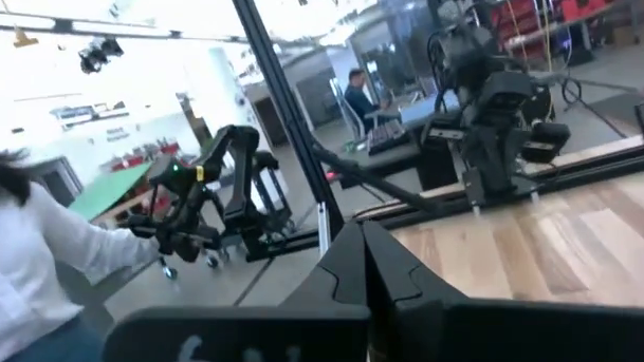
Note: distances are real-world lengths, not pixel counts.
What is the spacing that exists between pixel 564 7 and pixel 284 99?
4.406 metres

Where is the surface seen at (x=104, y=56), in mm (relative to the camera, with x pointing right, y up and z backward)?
(-2442, 1400, -3802)

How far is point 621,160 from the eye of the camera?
2.120 ft

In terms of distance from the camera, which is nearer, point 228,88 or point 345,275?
point 345,275

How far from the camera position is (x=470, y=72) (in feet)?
1.566

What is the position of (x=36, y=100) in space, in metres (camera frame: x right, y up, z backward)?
(-3.087, 0.869, -3.669)

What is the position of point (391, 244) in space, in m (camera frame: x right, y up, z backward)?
(0.018, -0.016, -0.087)

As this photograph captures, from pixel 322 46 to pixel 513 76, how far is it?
159.73 inches

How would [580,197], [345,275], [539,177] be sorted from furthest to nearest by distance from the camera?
[539,177] > [580,197] > [345,275]

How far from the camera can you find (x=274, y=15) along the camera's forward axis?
410.7 cm

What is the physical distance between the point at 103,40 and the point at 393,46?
10.665 feet

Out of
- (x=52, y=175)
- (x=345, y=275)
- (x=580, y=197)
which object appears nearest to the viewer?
(x=345, y=275)

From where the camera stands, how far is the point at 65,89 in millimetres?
3767

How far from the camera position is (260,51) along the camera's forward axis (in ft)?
2.413

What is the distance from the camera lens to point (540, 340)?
0.117ft

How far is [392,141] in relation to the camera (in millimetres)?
1152

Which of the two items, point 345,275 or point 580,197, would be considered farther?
point 580,197

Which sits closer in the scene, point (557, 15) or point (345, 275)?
point (345, 275)

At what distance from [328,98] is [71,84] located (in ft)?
9.613

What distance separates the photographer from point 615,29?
3727 millimetres

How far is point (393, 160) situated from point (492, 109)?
0.637 meters

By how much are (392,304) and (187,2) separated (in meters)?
4.493

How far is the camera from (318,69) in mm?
4257
